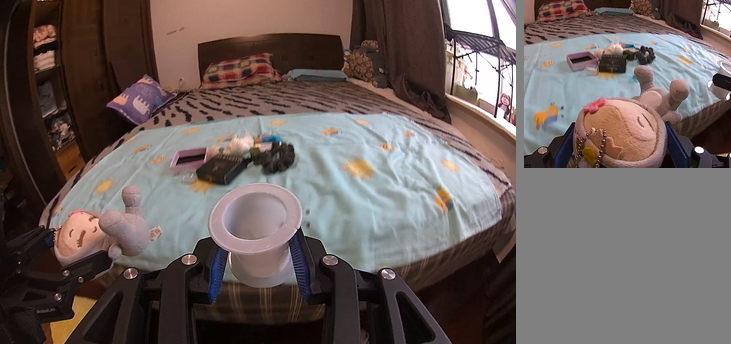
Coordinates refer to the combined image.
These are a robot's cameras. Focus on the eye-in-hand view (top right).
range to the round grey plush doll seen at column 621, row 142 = 7.3cm
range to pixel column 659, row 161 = 7.6cm
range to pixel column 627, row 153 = 7.0cm
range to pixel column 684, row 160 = 6.5cm
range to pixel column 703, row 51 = 64.6cm
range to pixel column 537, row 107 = 20.7cm
